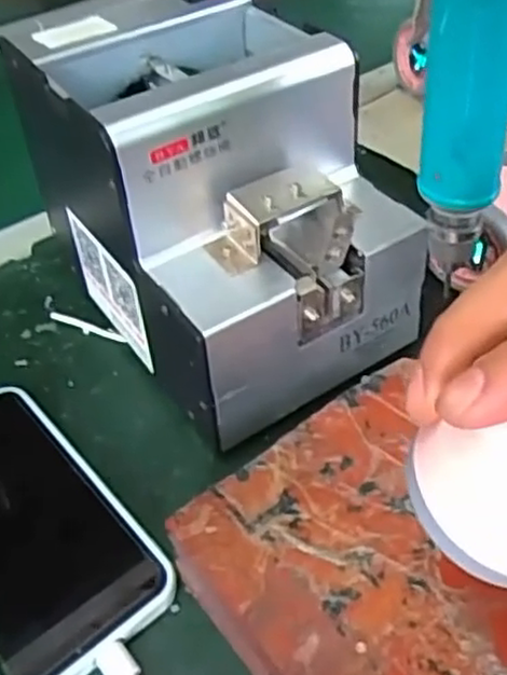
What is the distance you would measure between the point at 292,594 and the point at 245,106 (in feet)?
0.626

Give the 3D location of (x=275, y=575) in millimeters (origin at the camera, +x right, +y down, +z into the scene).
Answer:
(8, 81, 271)

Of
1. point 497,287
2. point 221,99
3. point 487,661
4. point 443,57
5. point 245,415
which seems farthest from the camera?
point 245,415

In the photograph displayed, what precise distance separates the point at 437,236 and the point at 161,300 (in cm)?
12.1

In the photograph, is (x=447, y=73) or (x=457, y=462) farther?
(x=447, y=73)

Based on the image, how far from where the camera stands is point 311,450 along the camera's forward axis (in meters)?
0.306

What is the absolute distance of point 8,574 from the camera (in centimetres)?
31.3

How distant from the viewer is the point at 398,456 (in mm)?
300

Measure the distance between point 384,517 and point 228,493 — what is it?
59 millimetres

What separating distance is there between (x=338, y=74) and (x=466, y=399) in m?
0.199

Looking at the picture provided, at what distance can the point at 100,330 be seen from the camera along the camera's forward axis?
1.360 feet

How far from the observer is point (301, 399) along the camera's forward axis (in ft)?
1.195

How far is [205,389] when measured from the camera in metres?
0.320

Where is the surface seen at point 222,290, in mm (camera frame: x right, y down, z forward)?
(-13, -20, 318)

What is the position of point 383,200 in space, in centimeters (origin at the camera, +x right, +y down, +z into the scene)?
(6.1, -6.5, 35.5)

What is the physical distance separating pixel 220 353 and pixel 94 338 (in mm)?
128

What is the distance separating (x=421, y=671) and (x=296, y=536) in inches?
2.38

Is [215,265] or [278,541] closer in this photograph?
[278,541]

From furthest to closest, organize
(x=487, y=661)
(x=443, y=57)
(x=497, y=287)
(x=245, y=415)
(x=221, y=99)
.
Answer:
(x=245, y=415), (x=221, y=99), (x=443, y=57), (x=487, y=661), (x=497, y=287)

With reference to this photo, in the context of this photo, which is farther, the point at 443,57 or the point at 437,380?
the point at 443,57

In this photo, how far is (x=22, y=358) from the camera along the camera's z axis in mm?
406

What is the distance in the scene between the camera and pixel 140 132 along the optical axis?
0.297 metres

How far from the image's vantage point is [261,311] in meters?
0.309
